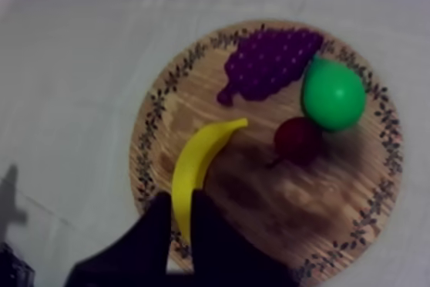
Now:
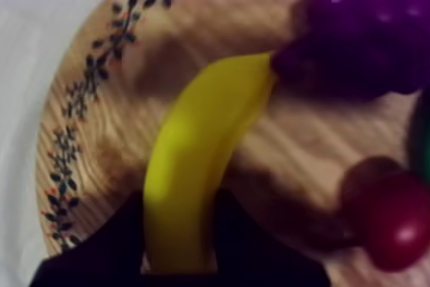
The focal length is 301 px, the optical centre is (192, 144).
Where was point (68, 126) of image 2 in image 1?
[143, 153]
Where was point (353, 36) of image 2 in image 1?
[243, 74]
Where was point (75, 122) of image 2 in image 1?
[146, 151]
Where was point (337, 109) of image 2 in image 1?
[260, 108]
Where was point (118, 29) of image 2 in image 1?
[156, 104]
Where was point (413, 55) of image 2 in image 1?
[270, 70]
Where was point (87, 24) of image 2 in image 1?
[141, 105]
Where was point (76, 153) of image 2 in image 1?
[150, 164]
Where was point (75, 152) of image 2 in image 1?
[149, 164]
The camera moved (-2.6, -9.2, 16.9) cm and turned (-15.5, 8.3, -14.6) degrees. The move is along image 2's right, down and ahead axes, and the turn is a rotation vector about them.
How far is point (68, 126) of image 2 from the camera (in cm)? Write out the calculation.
In image 1: (143, 153)
Lens distortion: too large to triangulate
Depth: about 15.8 cm
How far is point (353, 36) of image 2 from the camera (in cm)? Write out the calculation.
In image 1: (243, 74)
Lens distortion: too large to triangulate
Depth: about 9.8 cm
